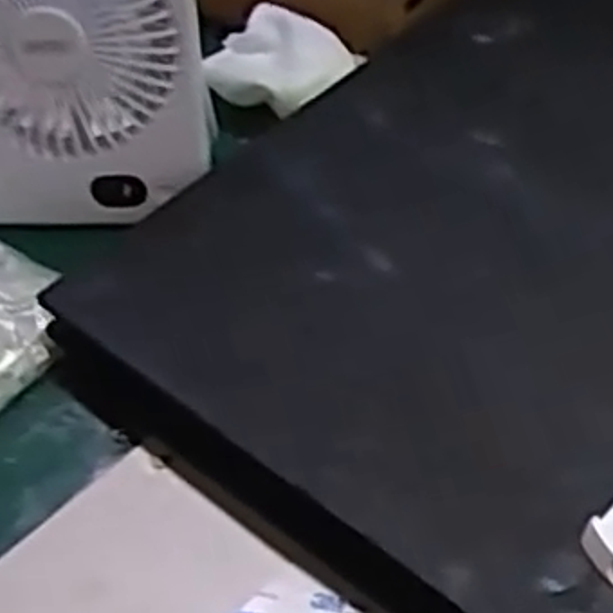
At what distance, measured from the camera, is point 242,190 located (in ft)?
1.857

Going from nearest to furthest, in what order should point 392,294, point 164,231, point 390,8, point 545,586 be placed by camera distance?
point 545,586, point 392,294, point 164,231, point 390,8

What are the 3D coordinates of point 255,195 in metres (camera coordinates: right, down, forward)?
(-0.025, -0.054, 0.561)

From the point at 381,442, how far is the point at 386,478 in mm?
16

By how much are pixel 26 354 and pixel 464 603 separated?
23.5 centimetres

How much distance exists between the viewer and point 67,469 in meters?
0.489

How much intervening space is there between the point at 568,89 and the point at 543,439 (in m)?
0.222

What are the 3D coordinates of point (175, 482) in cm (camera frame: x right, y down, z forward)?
(-5.5, 7.4, 48.2)

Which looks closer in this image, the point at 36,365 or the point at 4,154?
the point at 36,365

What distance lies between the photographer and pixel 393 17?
65.2 centimetres

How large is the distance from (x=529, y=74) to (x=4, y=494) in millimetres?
330

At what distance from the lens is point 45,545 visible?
1.511ft

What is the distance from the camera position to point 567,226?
0.520m

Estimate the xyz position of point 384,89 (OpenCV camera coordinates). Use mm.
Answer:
(42, -115, 607)

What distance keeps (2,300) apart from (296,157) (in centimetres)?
15.8

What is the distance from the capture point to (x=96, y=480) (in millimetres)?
480

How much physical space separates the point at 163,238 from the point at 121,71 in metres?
0.082

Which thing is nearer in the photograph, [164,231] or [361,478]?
[361,478]

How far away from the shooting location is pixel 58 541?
0.460m

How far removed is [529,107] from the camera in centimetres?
57.2

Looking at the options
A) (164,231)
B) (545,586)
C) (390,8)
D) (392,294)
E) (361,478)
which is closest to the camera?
(545,586)

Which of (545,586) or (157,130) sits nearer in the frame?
(545,586)

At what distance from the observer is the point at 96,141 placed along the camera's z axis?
573 mm
